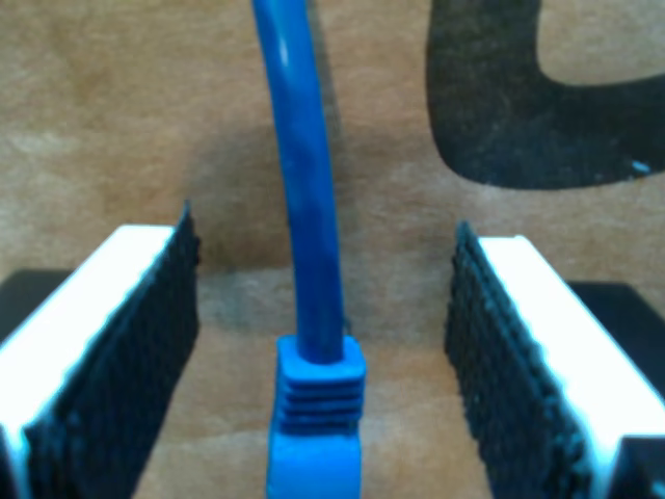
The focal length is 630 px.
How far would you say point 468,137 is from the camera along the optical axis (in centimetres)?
11.0

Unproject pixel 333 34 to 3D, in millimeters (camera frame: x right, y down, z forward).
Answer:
(-1, -35, 104)

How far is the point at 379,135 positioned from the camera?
4.34 inches

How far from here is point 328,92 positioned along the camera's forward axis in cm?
10.8

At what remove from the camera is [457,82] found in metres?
0.11

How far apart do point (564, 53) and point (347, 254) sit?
0.165 feet

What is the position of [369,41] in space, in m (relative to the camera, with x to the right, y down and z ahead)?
(0.005, -0.034, 0.105)

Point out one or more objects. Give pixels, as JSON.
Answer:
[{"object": "blue cable", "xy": [308, 186]}, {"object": "ribbed blue plug boot", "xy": [318, 400]}]

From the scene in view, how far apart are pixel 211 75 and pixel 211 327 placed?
48mm

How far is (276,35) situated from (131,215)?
46 mm

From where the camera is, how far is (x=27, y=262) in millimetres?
118

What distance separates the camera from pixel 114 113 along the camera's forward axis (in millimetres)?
107

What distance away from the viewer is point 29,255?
0.387 feet

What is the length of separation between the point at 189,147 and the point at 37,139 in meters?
0.03

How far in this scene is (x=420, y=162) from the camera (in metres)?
0.11
